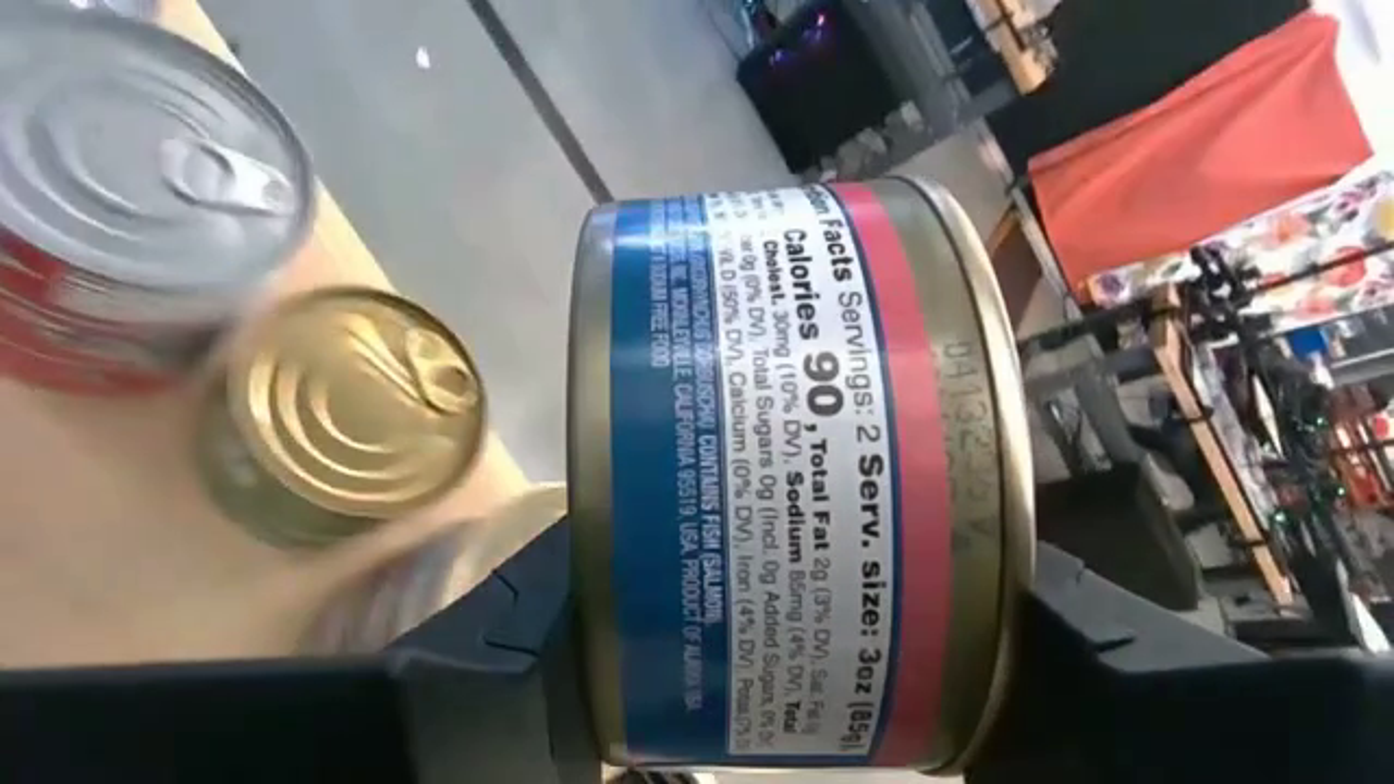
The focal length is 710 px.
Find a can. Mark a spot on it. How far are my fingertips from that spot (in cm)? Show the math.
Where the fingertips would meet: at (775, 511), depth: about 10.9 cm
Can: at (800, 438), depth: about 6.6 cm
Ahead = object depth - fingertip depth = 6.6 - 10.9 = -4.3 cm
Right of the fingertips: about -0.2 cm
Down from the fingertips: about -1.4 cm
Distance = sqrt(ahead^2 + right^2 + down^2) = sqrt((-4.3)^2 + (-0.2)^2 + (-1.4)^2) = 4.5 cm
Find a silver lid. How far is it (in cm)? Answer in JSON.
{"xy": [157, 181], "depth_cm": 19.3}
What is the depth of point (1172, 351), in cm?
271.2
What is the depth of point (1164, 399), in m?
2.887
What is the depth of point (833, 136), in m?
2.594
